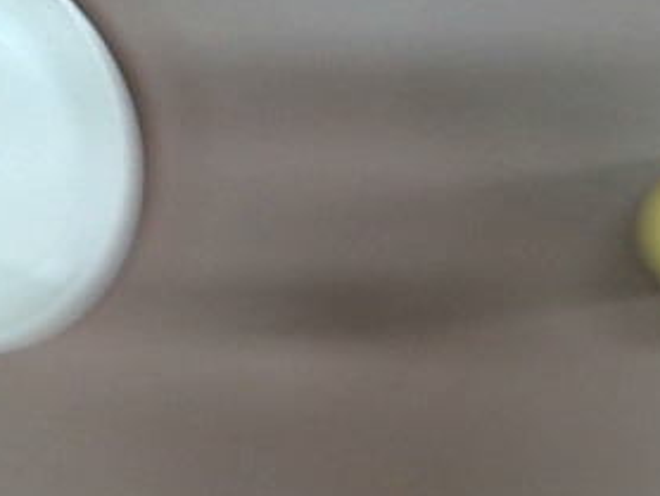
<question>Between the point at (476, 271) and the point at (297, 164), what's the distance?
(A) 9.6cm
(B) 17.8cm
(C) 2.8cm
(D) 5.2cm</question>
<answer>(A) 9.6cm</answer>
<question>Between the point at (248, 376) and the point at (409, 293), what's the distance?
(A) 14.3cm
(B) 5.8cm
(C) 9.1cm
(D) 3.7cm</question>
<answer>(C) 9.1cm</answer>
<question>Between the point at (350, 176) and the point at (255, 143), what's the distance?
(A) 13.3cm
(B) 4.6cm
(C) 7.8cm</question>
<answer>(B) 4.6cm</answer>
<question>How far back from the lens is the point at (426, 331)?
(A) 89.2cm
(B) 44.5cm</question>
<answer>(B) 44.5cm</answer>
